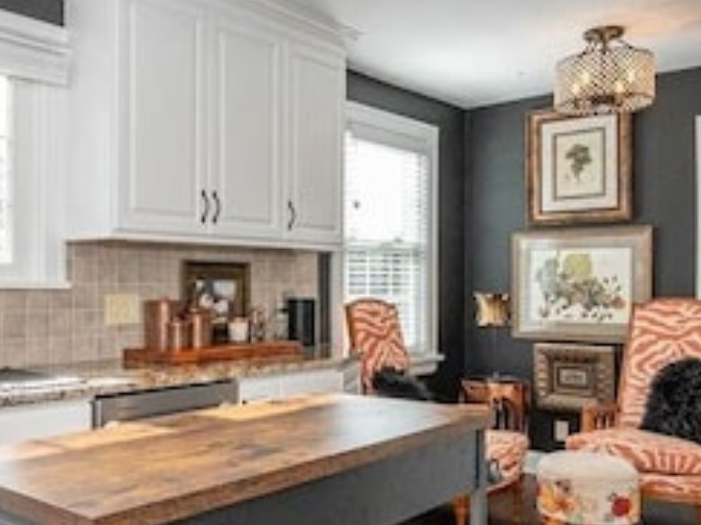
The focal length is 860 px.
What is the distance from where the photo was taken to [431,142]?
18.3 ft

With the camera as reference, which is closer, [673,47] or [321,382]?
[321,382]

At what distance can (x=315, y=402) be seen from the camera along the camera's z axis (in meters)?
1.93

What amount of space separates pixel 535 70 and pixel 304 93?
65.7 inches

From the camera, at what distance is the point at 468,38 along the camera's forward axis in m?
4.48

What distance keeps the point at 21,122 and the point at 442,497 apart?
88.6 inches

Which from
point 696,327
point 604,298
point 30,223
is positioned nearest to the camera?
point 30,223

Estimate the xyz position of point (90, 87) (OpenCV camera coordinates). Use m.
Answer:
(-0.97, -0.64, 3.16)

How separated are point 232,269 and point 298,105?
31.5 inches

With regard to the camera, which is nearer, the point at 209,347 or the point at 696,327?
the point at 209,347

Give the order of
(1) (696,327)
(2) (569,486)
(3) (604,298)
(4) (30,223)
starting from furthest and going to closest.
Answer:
(3) (604,298), (1) (696,327), (2) (569,486), (4) (30,223)

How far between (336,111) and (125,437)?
9.56ft

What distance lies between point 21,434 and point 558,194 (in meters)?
4.00

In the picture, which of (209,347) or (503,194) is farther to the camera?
(503,194)

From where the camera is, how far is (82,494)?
1101mm

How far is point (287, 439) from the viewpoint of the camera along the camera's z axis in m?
1.51

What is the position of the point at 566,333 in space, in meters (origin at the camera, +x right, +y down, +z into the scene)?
(1.29, 0.46, 5.46)

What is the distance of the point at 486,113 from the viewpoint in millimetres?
5931

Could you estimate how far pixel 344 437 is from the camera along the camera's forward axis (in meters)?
1.54

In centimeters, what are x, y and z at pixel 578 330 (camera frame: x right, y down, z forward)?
(135, 44, 541)

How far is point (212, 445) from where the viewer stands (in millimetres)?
1443

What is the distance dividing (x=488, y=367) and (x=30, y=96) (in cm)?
360

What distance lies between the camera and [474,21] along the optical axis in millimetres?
4206
